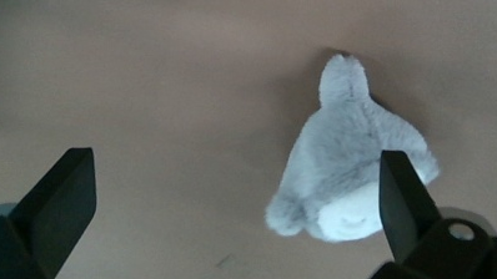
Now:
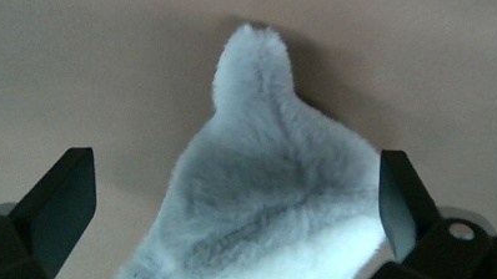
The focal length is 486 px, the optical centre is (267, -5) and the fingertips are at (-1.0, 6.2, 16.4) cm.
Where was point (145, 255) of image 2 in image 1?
[287, 189]
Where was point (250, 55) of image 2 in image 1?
[344, 74]
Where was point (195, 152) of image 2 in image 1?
[311, 132]
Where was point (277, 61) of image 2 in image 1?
[360, 78]
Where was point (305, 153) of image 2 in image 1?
[380, 132]
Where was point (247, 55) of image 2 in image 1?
[342, 74]
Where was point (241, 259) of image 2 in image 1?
[350, 188]
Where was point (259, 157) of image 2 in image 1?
[355, 134]
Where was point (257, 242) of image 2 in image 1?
[358, 179]
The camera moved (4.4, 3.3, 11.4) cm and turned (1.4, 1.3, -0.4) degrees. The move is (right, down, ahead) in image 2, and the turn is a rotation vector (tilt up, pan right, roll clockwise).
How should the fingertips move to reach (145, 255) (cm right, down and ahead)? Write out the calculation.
In image 1: (287, 189)
Lens distortion: small
With the camera's turn undone = (287, 189) rotated by (-1.4, -1.3, 0.4) degrees = (275, 203)
Disparity in x = 275 − 145 = 130 px
Pixels from centre = 275 − 267 = 8 px
Depth = (focal length × move right − pixels from centre × move ahead) ÷ disparity = (486 × 4.4 − 8 × 11.4) ÷ 130 = (2138.4 − 91.2) ÷ 130 = 2047.2 ÷ 130 = 15.7 cm
Right of the camera ≈ -4.0 cm
Down from the camera ≈ 8.5 cm
From the fingertips = (right, down, depth) − fingertips = (-4.0, 8.5, 15.7) − (-1.0, 6.2, 16.4) = (-3.0, 2.3, -0.7) cm
Between the fingers? no
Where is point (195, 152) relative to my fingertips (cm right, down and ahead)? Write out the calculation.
In image 1: (311, 132)
Lens distortion: small
With the camera's turn undone = (311, 132) rotated by (-1.4, -1.3, 0.4) degrees = (299, 145)
Disparity in x = 299 − 195 = 104 px
Pixels from centre = 299 − 267 = 32 px
Depth = (focal length × move right − pixels from centre × move ahead) ÷ disparity = (486 × 4.4 − 32 × 11.4) ÷ 104 = (2138.4 − 364.8) ÷ 104 = 1773.6 ÷ 104 = 17.1 cm
Right of the camera = (x − centre x) × depth ÷ focal length = (195 − 267) × 17.1 ÷ 486 = -2.5 cm
Down from the camera = (y − centre y) × depth ÷ focal length = (152 − (-5)) × 17.1 ÷ 486 = 5.5 cm
From the fingertips = (right, down, depth) − fingertips = (-2.5, 5.5, 17.1) − (-1.0, 6.2, 16.4) = (-1.5, -0.7, 0.7) cm
Between the fingers? maybe
